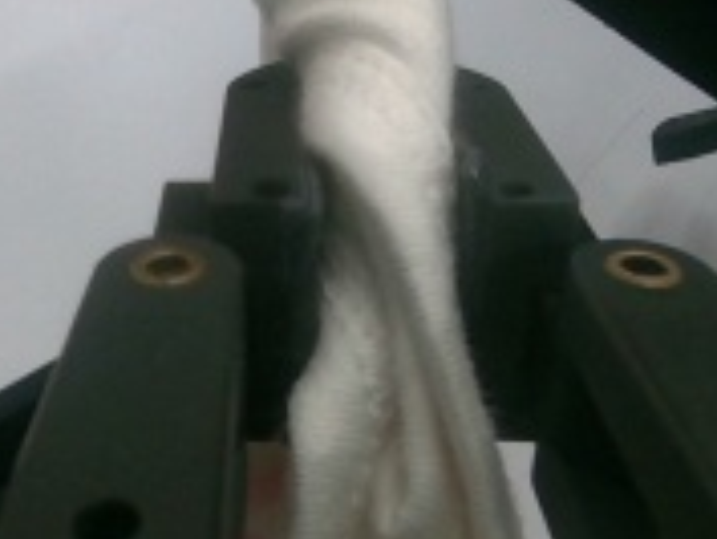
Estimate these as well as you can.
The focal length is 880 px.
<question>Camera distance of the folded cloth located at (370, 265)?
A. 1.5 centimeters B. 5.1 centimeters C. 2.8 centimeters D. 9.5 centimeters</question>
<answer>D. 9.5 centimeters</answer>
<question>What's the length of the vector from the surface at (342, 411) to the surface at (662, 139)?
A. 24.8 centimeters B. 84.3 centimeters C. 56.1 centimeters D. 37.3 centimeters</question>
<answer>D. 37.3 centimeters</answer>
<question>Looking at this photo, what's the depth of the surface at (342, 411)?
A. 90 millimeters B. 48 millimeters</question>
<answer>A. 90 millimeters</answer>
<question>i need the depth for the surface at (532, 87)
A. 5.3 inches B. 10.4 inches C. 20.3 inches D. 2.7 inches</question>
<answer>C. 20.3 inches</answer>
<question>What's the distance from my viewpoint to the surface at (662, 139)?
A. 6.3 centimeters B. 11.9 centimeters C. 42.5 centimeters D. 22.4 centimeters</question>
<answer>C. 42.5 centimeters</answer>
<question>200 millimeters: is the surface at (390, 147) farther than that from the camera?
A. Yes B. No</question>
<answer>B. No</answer>
